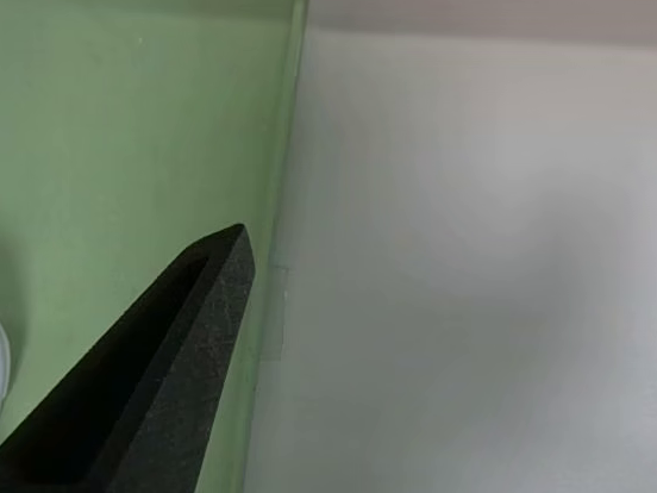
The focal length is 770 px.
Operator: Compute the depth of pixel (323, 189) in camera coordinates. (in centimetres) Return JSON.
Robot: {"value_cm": 26.7}
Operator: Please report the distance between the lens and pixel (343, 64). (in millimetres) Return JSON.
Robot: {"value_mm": 277}
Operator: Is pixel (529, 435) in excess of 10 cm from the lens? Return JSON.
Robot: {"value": true}
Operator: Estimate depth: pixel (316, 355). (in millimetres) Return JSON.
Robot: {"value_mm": 252}
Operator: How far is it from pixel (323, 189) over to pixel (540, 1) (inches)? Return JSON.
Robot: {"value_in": 4.0}
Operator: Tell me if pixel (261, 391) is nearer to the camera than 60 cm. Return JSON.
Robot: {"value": true}
